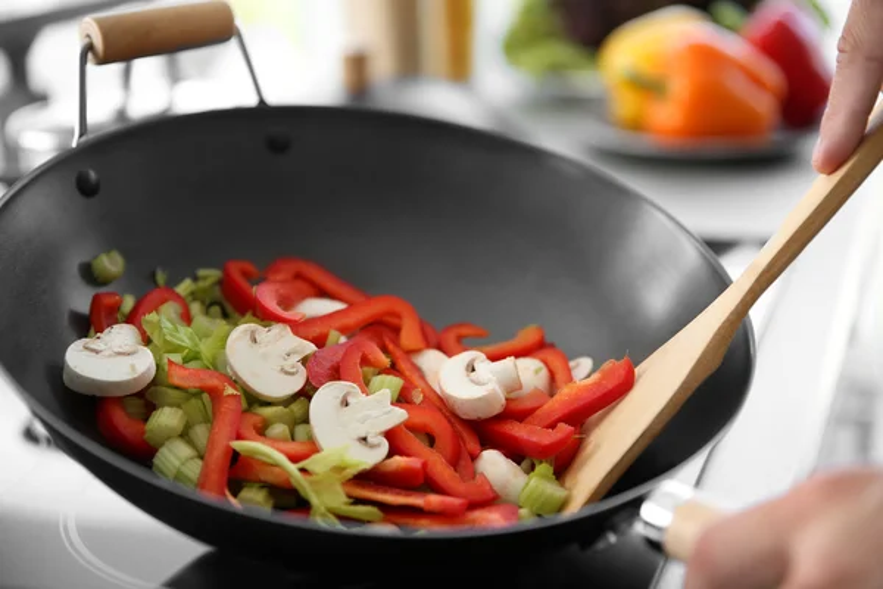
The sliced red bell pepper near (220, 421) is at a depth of 0.603 m.
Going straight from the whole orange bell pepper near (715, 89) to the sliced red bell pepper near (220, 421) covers 0.639 m.
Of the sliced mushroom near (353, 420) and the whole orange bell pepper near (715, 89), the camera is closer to the sliced mushroom.
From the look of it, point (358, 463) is 0.581 m from the camera.
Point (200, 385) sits 0.616 m from the camera.
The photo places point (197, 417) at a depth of 0.620 m.
